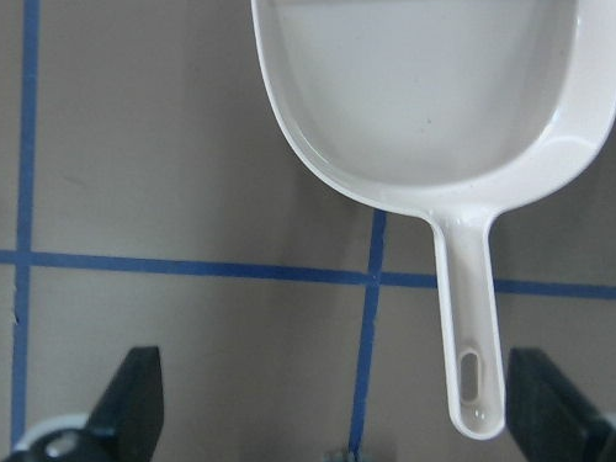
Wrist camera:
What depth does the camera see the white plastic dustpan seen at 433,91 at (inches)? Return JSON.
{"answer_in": 15.8}
